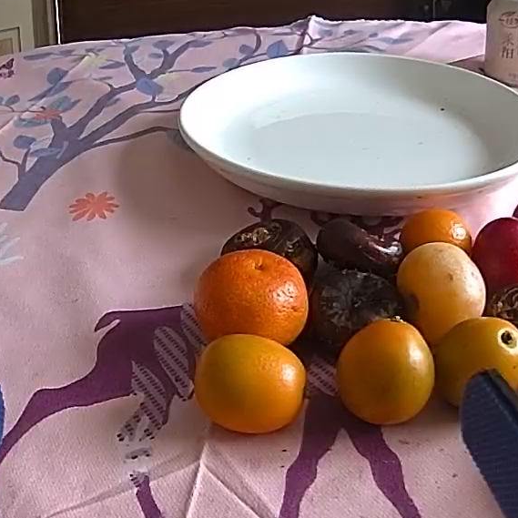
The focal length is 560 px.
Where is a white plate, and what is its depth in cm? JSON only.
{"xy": [337, 132], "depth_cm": 40.1}
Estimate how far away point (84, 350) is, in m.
0.241
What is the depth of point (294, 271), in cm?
22.7
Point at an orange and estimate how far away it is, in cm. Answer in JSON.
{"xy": [250, 293], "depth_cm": 21.3}
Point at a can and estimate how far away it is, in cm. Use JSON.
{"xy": [513, 14], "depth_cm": 46.1}
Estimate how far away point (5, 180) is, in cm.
38.6
